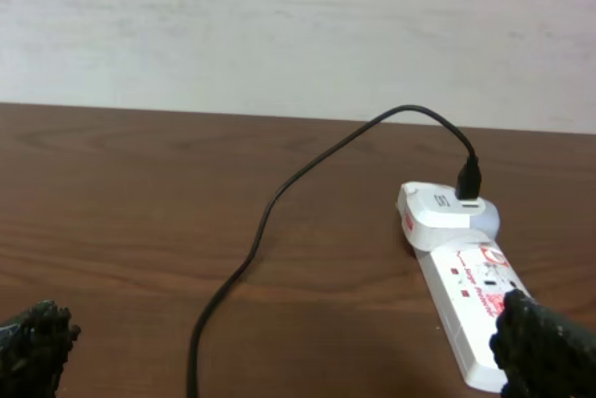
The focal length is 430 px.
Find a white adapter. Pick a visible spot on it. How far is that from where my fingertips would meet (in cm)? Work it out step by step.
Where the fingertips would meet: pixel (270, 340), depth ≈ 9.5 cm
White adapter: pixel (451, 225), depth ≈ 33.2 cm
Forward = object depth − fingertip depth = 33.2 − 9.5 = 23.7 cm
Right of the fingertips ≈ 13.9 cm
Down from the fingertips ≈ -0.1 cm
Distance = √(forward² + right² + down²) = √(23.7² + 13.9² + (-0.1)²) = 27.5 cm
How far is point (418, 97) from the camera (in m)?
0.606
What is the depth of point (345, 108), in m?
0.617
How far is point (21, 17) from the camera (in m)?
0.565
